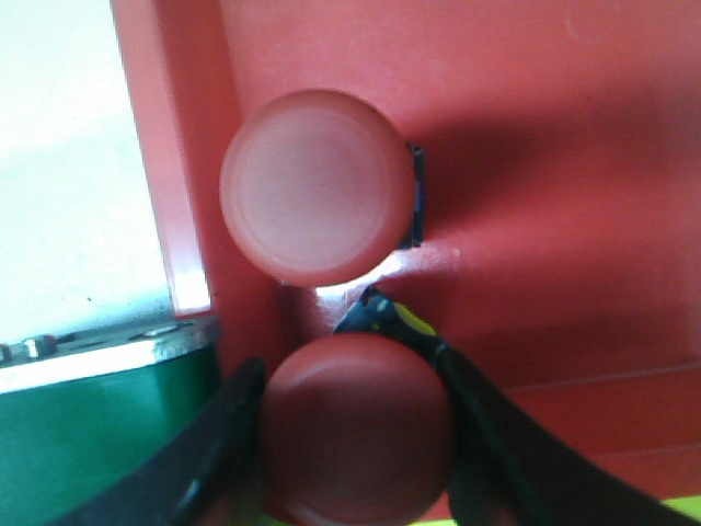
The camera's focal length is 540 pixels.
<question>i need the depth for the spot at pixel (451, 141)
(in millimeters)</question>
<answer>173</answer>
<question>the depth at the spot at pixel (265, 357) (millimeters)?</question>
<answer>168</answer>
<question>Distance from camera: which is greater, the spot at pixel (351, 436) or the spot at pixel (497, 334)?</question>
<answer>spot at pixel (497, 334)</answer>
